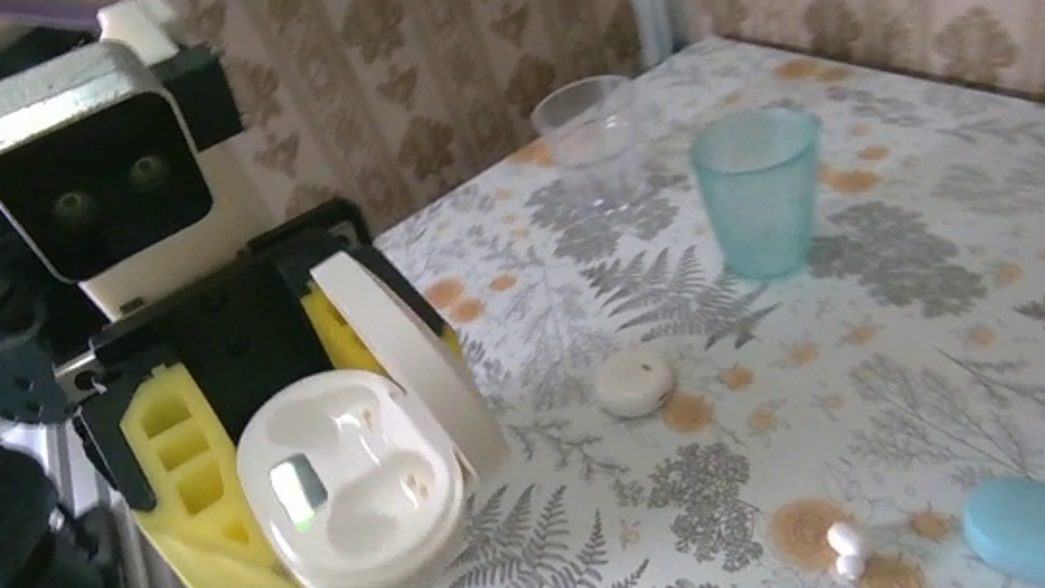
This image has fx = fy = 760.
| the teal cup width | 6.9cm |
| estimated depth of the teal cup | 49.6cm |
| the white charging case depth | 15.6cm |
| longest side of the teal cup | 11.1cm |
